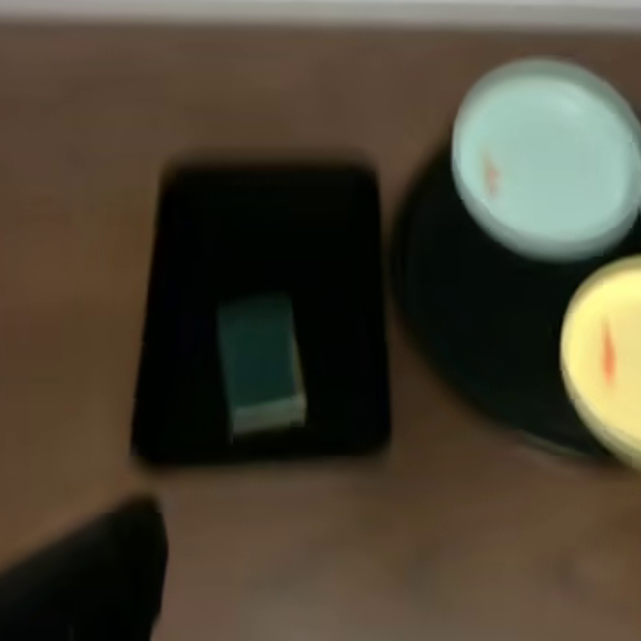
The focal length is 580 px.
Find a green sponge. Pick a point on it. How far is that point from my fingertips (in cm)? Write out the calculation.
Where the fingertips would meet: pixel (403, 526), depth ≈ 9.5 cm
Green sponge: pixel (262, 364), depth ≈ 47.7 cm
Ahead = object depth - fingertip depth = 47.7 - 9.5 = 38.2 cm
Right of the fingertips ≈ -12.0 cm
Down from the fingertips ≈ 0.1 cm
Total distance = √(ahead² + right² + down²) = √(38.2² + (-12.0)² + 0.1²) = 40.0 cm
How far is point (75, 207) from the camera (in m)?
0.525
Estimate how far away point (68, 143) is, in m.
0.551
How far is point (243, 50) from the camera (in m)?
0.604
